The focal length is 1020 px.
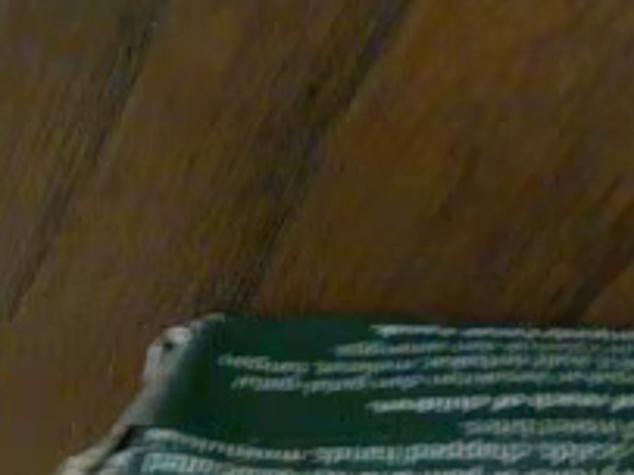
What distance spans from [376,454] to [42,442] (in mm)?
39

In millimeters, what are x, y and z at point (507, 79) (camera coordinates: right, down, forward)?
(14, -12, 75)

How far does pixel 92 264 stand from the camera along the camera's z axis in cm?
8.8

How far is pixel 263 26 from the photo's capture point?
78 millimetres

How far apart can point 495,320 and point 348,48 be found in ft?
0.081

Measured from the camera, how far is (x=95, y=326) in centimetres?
9.0

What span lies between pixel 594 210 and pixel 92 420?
0.047 metres

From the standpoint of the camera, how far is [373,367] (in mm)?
77

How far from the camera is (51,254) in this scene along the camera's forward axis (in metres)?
0.088

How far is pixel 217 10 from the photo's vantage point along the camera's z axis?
7.8cm

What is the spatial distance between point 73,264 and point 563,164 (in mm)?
40

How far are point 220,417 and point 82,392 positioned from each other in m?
0.023

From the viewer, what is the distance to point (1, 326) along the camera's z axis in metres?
0.092

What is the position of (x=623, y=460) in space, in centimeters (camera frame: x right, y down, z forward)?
(2.1, 1.5, 6.6)

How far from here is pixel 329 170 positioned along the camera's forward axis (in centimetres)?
8.1

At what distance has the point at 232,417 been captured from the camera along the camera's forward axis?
73mm

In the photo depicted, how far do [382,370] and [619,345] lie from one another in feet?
0.061

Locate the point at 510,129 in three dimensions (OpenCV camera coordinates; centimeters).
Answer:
(1.5, -0.8, 7.6)
